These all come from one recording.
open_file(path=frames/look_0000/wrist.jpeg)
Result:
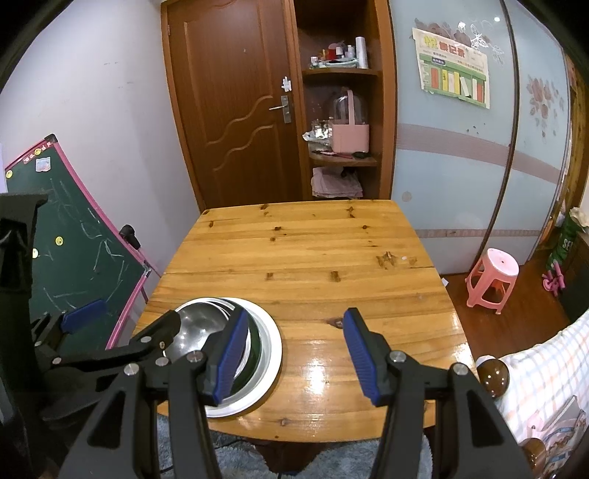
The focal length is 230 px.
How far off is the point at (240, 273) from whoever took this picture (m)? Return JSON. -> {"answer_m": 0.493}
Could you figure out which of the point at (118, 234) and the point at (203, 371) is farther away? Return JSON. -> {"answer": "point at (118, 234)"}
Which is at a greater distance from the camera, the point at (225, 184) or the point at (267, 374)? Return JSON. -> {"answer": "point at (225, 184)"}
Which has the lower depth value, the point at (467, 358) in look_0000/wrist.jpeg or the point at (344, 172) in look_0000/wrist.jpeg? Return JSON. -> {"answer": "point at (467, 358) in look_0000/wrist.jpeg"}
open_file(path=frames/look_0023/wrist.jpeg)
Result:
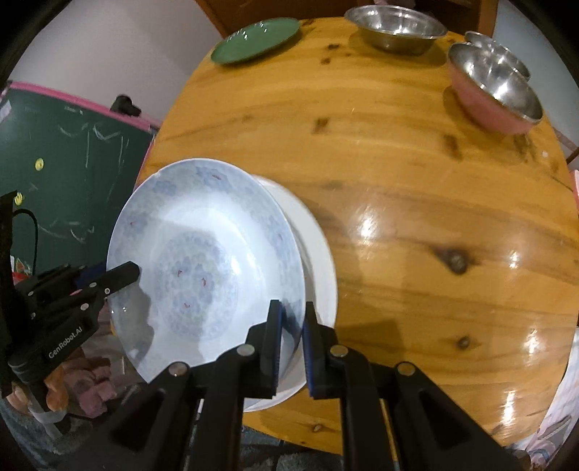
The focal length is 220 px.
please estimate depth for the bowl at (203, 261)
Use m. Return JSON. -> {"answer_m": 0.157}
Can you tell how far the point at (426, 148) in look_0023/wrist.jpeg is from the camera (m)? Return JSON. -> {"answer_m": 0.165}
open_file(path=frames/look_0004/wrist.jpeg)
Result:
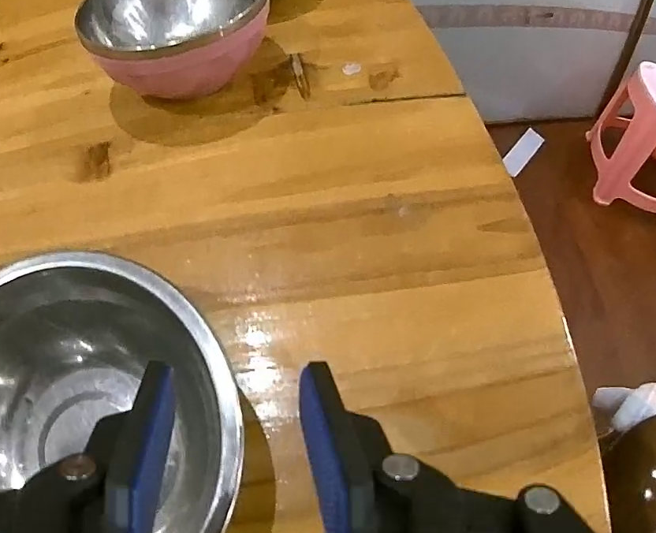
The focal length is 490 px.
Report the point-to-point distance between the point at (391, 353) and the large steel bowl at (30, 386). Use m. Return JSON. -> {"answer_m": 0.167}
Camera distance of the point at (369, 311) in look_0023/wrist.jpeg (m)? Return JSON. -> {"answer_m": 0.161}
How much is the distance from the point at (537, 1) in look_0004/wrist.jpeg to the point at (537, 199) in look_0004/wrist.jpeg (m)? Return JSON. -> {"answer_m": 0.455}
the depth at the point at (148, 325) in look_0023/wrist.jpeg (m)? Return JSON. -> {"answer_m": 0.158}
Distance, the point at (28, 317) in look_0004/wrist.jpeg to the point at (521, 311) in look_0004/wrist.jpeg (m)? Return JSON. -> {"answer_m": 0.228}
